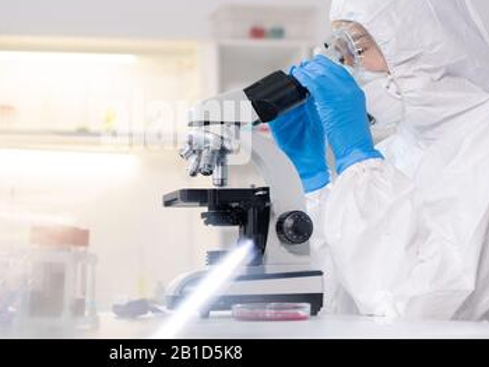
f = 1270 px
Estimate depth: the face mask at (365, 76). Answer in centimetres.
About 195.4cm
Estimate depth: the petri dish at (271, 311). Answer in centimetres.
About 149.4cm
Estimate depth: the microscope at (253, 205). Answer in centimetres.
About 163.4cm
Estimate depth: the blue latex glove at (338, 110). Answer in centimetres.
About 179.8cm
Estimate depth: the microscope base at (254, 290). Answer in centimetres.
About 158.6cm
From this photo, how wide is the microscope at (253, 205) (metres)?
About 0.176m
